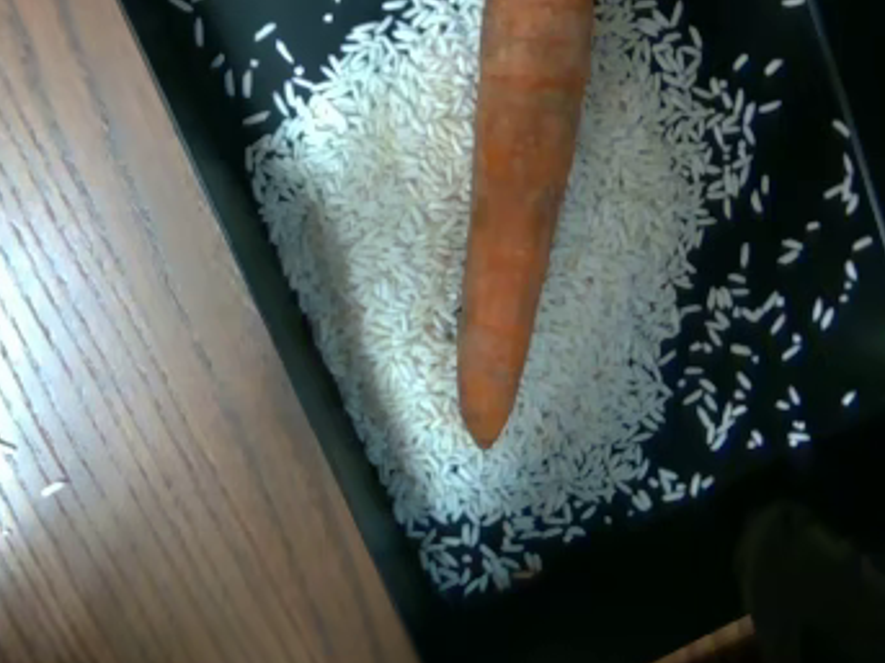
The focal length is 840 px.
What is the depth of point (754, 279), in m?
0.243
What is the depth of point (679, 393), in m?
0.245
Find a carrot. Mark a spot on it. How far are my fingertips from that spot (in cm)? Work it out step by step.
Where the fingertips would meet: pixel (341, 550), depth: about 9.5 cm
Carrot: pixel (540, 6), depth: about 20.1 cm
Forward = object depth - fingertip depth = 20.1 - 9.5 = 10.6 cm
Right of the fingertips: about 4.7 cm
Down from the fingertips: about -9.3 cm
Distance = sqrt(forward^2 + right^2 + down^2) = sqrt(10.6^2 + 4.7^2 + (-9.3)^2) = 14.9 cm
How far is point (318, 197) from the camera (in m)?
0.223
